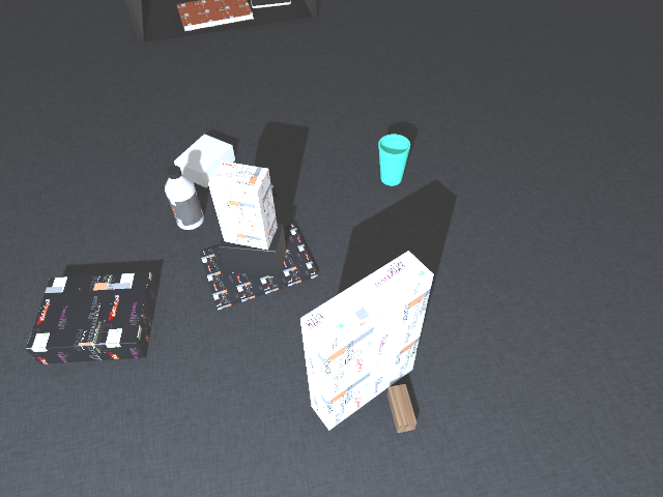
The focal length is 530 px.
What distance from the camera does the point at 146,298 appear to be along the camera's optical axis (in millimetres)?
1071

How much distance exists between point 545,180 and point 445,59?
58.2 centimetres

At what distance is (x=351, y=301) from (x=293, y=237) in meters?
0.492

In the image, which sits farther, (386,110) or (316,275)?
(386,110)

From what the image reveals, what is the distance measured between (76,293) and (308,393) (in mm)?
515

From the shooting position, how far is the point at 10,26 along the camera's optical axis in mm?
1872

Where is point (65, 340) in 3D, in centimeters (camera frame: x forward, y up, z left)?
(100.8, -17.5, 50.6)

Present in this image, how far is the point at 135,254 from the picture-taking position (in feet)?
3.985

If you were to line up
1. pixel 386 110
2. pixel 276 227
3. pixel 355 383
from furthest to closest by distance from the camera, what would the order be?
pixel 386 110 → pixel 276 227 → pixel 355 383

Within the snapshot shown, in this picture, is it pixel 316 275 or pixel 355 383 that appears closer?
pixel 355 383

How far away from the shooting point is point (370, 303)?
0.745 m

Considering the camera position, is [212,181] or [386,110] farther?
[386,110]

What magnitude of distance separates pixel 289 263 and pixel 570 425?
0.633 metres

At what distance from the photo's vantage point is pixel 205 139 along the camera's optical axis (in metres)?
1.384

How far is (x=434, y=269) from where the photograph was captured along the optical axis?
3.838ft

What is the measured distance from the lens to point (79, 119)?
1.531 m

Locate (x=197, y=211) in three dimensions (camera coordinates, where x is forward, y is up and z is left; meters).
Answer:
(1.234, 0.086, 0.313)

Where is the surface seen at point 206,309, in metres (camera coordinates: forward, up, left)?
(1.118, -0.128, 0.264)

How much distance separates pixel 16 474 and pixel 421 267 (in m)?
0.780

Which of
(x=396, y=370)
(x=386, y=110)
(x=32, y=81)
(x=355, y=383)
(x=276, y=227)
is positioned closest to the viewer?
(x=355, y=383)

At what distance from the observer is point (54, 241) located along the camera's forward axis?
124.3 cm

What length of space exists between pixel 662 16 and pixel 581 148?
82.9 centimetres

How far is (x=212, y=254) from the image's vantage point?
3.905ft
